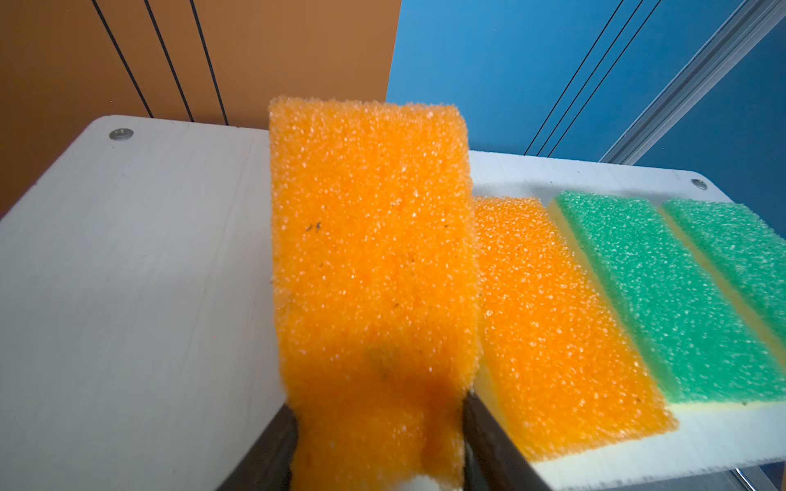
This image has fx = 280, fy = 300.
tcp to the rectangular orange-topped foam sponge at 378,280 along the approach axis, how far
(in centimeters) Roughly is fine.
1

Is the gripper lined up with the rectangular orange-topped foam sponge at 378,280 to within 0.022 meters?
no

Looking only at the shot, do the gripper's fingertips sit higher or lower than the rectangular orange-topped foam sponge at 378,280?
lower

